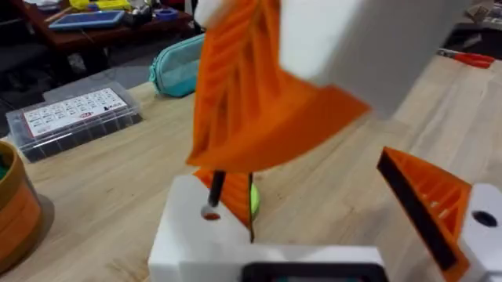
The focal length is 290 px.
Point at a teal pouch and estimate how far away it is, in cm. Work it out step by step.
Pixel: (175, 65)
Opposite edges: (169, 95), (178, 42)
Apparent size = sqrt((178 - 169)^2 + (95 - 42)^2) = 54 px
Physical size: about 11.1 cm
Distance = focal length * physical size / apparent size = 290 * 11.1 / 54 = 59.6 cm
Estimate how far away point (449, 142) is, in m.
0.48
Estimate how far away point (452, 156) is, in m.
0.45
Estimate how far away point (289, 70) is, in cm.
7.3
